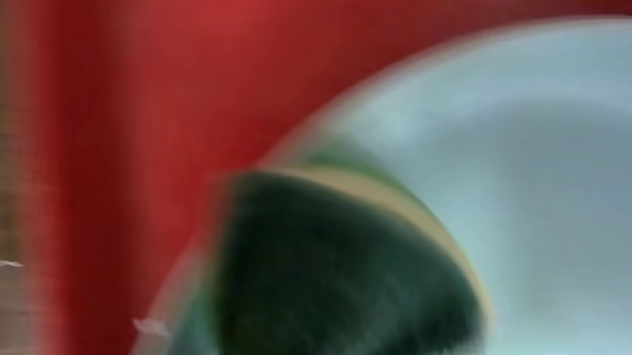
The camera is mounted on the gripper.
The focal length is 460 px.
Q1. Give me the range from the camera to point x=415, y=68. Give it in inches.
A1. around 4.2 inches

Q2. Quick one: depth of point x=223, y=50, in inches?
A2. around 3.9 inches

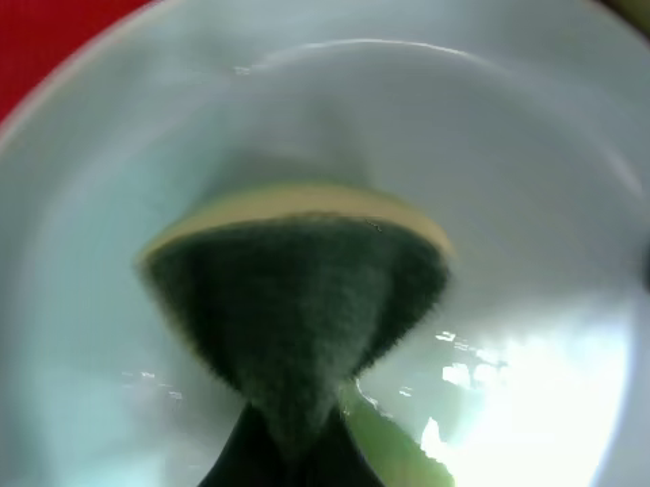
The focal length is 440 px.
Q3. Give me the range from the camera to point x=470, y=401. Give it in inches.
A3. around 4.7 inches

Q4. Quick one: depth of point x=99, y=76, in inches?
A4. around 3.3 inches

